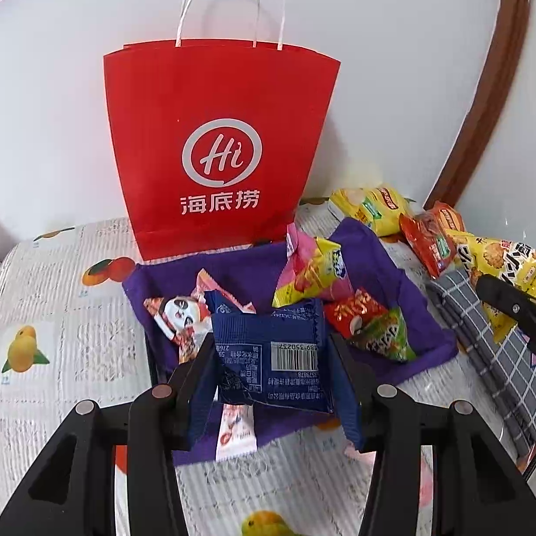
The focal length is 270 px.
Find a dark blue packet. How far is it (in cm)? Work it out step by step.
Pixel: (274, 361)
Opposite edges: (216, 348), (323, 355)
Apparent span = sqrt((323 - 216)^2 + (355 - 348)^2) = 107 px
Real span ≈ 4.4 cm
Depth = focal length * real span / apparent span = 270 * 4.4 / 107 = 11.1 cm
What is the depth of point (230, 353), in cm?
10.4
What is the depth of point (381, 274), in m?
0.37
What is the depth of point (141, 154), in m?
0.23
